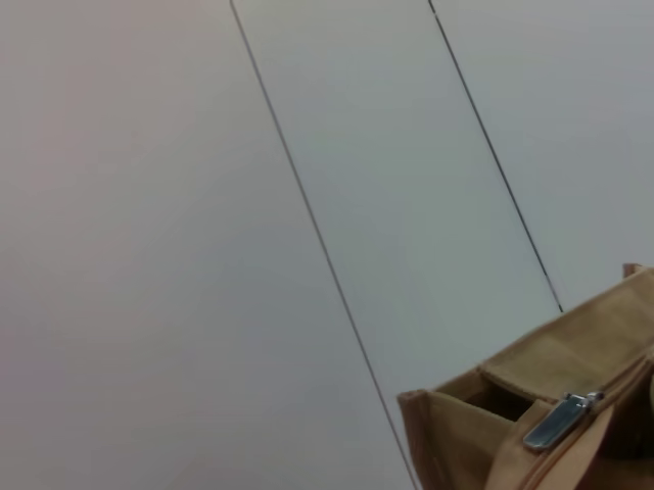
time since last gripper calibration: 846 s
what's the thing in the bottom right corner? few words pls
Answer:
a tan fabric bag
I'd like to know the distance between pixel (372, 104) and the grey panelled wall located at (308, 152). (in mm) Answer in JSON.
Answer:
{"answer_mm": 149}
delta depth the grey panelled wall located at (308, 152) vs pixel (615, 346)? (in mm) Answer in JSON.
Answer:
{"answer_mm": 370}
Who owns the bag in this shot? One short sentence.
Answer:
I can't tell who owns the bag from the photo.
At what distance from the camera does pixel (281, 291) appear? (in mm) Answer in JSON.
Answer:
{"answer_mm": 545}
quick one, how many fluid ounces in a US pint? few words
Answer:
16 US fluid ounces
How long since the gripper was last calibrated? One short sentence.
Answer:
The gripper was last calibrated 846 s ago.
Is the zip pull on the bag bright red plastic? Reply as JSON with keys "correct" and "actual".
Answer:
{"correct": false, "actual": "shiny silver, looks like metal"}
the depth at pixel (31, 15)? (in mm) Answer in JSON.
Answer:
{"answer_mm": 475}
